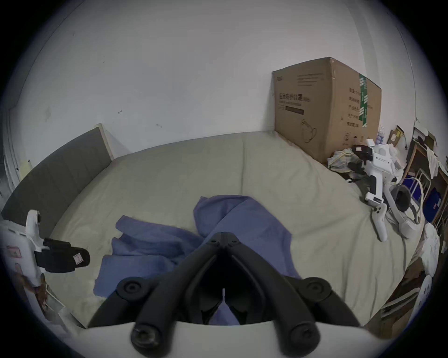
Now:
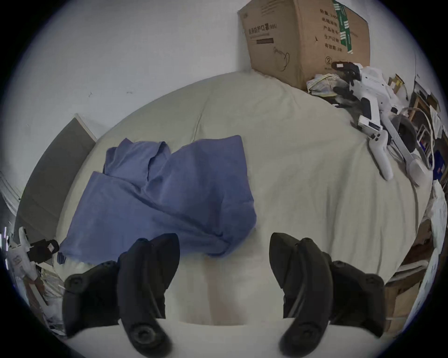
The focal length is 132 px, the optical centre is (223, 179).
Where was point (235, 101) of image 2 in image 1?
[271, 172]
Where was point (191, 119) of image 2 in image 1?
[234, 182]
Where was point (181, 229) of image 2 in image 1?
hidden
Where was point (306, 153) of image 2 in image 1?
[330, 229]
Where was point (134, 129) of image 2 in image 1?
[164, 168]
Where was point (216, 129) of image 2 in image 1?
[261, 200]
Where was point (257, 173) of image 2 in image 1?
[299, 245]
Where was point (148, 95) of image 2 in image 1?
[176, 133]
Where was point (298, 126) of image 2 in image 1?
[323, 205]
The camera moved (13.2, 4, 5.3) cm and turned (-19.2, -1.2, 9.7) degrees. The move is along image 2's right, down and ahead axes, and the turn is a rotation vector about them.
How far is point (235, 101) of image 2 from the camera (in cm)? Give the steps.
Same point in image 1: (271, 172)
Lens distortion: too large to triangulate
Depth by eye ≈ 38.5 cm
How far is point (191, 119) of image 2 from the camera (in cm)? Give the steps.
Same point in image 1: (234, 182)
Lens distortion: too large to triangulate
Depth by eye ≈ 37.5 cm
